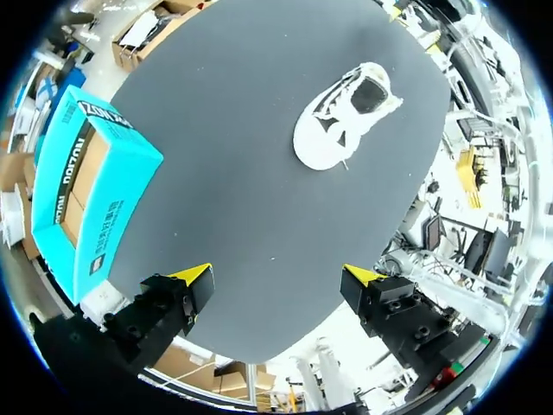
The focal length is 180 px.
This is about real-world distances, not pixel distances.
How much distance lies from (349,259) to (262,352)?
332 mm

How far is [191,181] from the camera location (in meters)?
0.278

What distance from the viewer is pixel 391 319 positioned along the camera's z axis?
0.049 meters

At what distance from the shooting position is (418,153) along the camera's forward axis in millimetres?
337

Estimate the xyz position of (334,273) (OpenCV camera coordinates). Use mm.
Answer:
(116, 145, 343)

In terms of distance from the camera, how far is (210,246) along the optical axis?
0.299 m

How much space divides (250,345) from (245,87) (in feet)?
1.832

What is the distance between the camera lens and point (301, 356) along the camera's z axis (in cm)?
134.2

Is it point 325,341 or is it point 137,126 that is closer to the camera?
point 137,126

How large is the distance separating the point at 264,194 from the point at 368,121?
0.198 meters

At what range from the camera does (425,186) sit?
1.254 metres

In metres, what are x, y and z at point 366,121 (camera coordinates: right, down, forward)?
(0.126, -0.116, 0.220)

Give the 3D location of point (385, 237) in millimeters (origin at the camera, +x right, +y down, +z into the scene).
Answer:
(238, 76, 351)

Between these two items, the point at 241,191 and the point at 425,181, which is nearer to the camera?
the point at 241,191

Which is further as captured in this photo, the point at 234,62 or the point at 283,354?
the point at 283,354

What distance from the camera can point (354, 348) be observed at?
146.7 centimetres

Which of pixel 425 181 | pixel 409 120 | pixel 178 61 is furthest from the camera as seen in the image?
pixel 425 181

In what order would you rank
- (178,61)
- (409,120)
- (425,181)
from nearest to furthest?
(178,61), (409,120), (425,181)

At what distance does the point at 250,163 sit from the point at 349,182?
0.593ft

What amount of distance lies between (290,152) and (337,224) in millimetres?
155

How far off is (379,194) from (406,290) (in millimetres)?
317

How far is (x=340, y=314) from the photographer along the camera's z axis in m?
1.309

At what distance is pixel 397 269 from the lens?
96.1 centimetres
